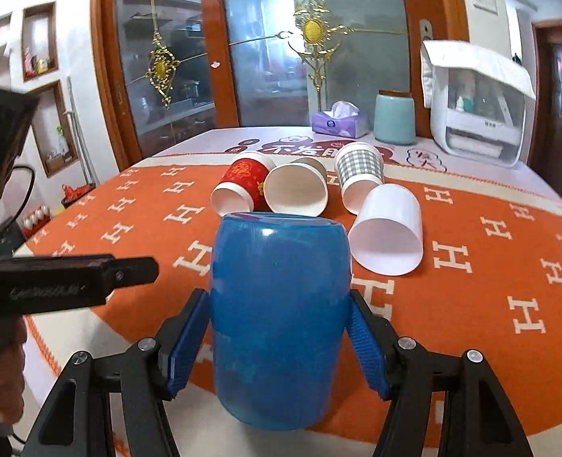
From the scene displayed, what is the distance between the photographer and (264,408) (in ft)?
0.31

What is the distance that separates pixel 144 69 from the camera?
2.986 ft

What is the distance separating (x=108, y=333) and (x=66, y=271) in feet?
0.46

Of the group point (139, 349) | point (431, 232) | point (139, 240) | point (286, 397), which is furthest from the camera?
point (139, 240)

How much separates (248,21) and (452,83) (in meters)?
0.68

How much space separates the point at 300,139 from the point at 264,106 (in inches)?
11.80

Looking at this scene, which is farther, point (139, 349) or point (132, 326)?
point (132, 326)

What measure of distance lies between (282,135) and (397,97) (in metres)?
0.34

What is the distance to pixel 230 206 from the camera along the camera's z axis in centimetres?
30.2

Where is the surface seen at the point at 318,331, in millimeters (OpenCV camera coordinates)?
(15, 42, 95)

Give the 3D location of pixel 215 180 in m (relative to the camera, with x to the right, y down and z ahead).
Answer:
(-0.120, -0.088, 0.440)

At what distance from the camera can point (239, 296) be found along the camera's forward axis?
3.74 inches

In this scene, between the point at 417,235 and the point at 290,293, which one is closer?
the point at 290,293

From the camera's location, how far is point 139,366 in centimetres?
6.2

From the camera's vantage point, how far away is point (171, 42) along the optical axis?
0.80 meters

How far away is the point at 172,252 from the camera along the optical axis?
0.27 meters

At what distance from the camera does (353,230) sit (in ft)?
0.69

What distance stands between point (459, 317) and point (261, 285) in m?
0.18

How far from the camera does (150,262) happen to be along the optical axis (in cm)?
15.5

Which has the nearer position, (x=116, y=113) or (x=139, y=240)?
(x=139, y=240)

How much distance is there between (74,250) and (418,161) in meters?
0.67

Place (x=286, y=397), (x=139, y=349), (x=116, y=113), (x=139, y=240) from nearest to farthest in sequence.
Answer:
(x=139, y=349) → (x=286, y=397) → (x=139, y=240) → (x=116, y=113)

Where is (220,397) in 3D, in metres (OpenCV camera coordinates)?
(-0.033, 0.092, 0.110)
